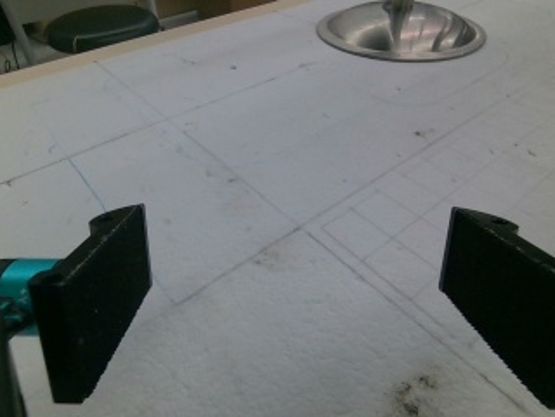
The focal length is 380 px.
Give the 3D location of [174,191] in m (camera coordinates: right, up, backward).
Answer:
(-0.053, 0.008, -0.192)

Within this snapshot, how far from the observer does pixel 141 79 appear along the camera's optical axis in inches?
11.51

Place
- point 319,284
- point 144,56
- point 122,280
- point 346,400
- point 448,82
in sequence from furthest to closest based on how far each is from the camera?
point 144,56
point 448,82
point 319,284
point 346,400
point 122,280

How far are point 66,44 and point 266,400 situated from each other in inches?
45.00

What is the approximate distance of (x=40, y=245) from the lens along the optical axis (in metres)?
0.16

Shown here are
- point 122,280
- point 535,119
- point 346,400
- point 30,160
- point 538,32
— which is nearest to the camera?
point 122,280

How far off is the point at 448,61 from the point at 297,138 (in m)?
0.17

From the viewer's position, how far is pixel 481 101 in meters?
0.26

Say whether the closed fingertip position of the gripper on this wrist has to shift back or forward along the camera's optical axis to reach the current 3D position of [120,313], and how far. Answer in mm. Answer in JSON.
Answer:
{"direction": "back", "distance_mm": 29}

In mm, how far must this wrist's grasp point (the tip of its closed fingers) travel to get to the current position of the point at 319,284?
46

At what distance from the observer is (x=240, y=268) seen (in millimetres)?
157

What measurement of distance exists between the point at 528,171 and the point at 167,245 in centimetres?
18.9

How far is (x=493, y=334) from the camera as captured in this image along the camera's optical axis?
0.08m

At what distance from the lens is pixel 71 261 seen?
0.07 meters

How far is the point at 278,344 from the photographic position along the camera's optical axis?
13.2 cm

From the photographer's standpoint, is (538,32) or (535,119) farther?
(538,32)

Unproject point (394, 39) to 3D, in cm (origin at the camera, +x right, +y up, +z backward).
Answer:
(10.1, 14.7, -33.0)

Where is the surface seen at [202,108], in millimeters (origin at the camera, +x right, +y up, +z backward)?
(-52, 68, -256)

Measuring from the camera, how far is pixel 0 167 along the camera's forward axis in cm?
20.8

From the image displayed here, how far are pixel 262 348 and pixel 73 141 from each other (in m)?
0.18

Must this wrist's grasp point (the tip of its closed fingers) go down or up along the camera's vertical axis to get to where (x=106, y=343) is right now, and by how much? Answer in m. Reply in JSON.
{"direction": "down", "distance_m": 0.021}

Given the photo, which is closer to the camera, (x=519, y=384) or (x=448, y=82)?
(x=519, y=384)

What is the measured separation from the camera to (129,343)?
5.17 inches

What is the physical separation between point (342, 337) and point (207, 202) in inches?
3.61

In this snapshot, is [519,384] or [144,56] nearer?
[519,384]

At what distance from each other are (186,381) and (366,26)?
342 mm

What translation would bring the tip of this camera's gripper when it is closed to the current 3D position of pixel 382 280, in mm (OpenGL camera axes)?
(38, -21, -39)
